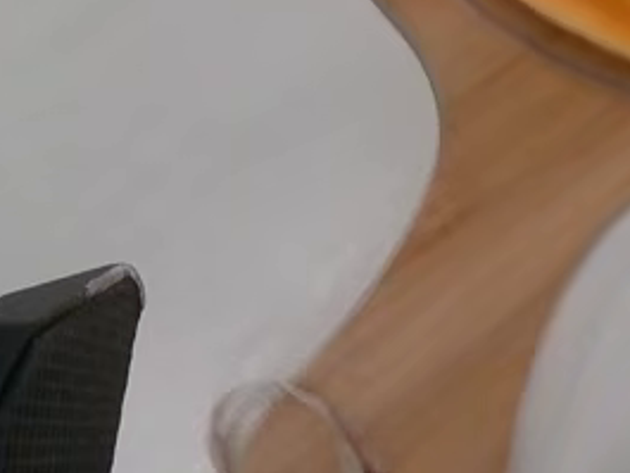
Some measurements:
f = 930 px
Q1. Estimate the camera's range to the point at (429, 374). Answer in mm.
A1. Approx. 166 mm.

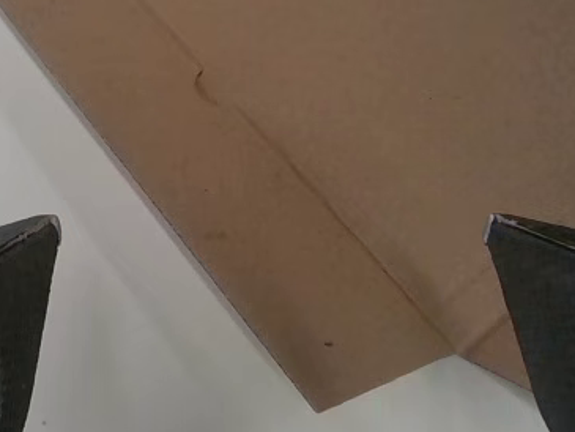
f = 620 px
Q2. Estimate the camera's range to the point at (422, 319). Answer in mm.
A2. Approx. 152 mm.

